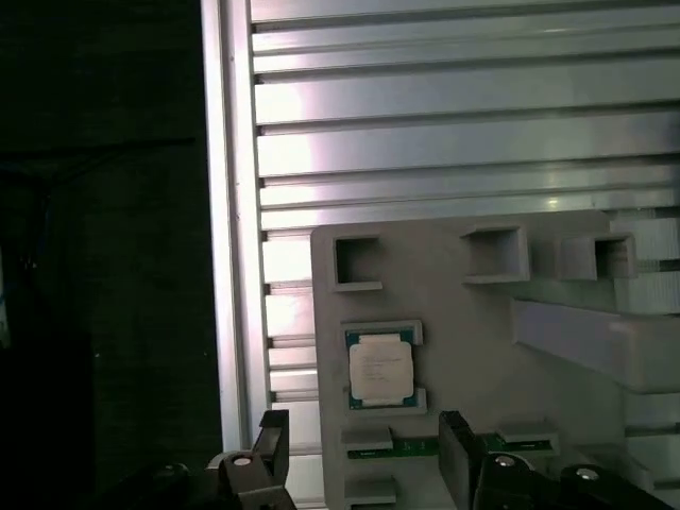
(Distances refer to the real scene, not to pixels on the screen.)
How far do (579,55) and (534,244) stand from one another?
0.487ft

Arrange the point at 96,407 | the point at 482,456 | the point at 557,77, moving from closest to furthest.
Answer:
the point at 482,456 < the point at 557,77 < the point at 96,407

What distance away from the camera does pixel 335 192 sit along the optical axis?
31.6 centimetres

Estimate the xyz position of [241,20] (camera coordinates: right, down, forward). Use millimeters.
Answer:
(-74, -183, 320)

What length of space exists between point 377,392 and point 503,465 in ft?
0.587

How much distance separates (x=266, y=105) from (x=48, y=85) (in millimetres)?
1219

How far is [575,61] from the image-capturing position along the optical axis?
314 mm

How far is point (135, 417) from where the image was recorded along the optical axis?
1141 mm

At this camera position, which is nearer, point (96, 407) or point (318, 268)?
point (318, 268)

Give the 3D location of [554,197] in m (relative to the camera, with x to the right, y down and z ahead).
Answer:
(0.160, -0.046, 0.311)

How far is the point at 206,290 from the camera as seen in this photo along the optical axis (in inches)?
45.45

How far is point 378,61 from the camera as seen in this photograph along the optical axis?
317 mm

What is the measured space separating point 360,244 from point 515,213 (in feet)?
0.386

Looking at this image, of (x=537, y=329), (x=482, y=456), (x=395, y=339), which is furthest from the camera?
(x=395, y=339)

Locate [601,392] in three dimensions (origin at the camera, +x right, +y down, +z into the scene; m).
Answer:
(0.191, 0.096, 0.301)

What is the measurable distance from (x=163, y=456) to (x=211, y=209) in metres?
1.072

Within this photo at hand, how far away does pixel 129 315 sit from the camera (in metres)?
1.154

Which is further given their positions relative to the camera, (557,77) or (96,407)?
(96,407)

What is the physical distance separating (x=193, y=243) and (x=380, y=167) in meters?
0.947

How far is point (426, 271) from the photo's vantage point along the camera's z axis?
0.305m

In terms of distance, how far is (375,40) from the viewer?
318mm

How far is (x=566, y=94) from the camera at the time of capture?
1.025 ft

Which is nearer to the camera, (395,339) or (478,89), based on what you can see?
(395,339)
